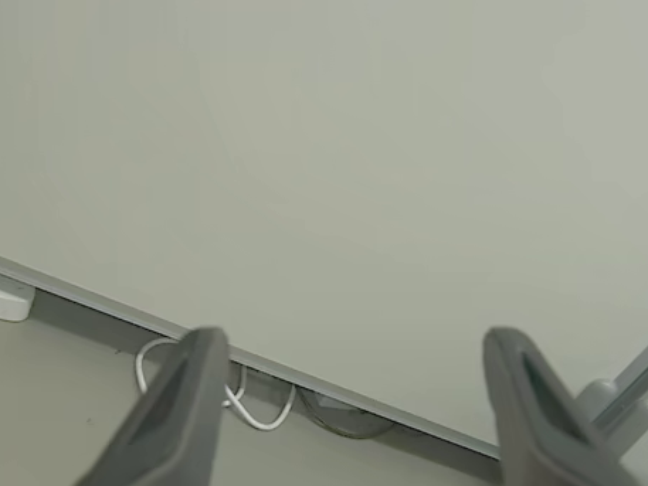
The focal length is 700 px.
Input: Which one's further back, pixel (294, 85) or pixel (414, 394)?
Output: pixel (414, 394)
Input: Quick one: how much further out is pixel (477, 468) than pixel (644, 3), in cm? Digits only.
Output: 34.8
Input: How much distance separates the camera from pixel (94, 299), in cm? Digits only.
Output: 76.7
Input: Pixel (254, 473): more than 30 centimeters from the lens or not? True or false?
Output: True.
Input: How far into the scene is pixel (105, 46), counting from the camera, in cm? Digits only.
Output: 63.8
